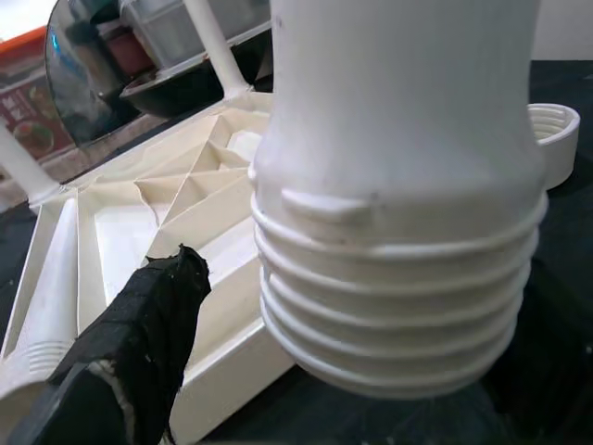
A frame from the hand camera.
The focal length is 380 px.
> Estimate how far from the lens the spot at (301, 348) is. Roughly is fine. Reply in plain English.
The spot at (301, 348) has a depth from the camera of 7 centimetres.
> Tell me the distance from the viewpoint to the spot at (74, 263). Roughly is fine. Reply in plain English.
The spot at (74, 263) lies at roughly 33 centimetres from the camera.
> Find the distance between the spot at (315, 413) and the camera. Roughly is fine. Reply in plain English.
From where the picture was taken, the spot at (315, 413) is about 17 centimetres away.
